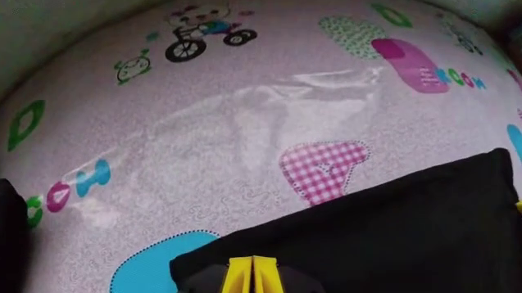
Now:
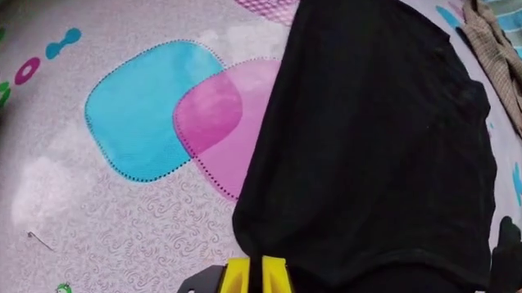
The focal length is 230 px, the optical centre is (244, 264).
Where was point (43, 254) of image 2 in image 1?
out of view
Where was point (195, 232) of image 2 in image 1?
out of view
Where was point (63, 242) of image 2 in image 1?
out of view
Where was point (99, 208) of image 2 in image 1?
out of view
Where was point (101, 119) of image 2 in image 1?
out of view
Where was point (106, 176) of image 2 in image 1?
out of view
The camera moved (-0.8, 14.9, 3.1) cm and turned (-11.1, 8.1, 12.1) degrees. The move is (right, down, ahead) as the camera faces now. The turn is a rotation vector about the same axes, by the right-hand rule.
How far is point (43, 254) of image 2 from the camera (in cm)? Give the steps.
Match in image 1: out of view, so can't triangulate
Depth ≈ 15.7 cm
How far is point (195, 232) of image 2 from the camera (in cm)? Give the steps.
Match in image 1: out of view, so can't triangulate
Depth ≈ 17.5 cm
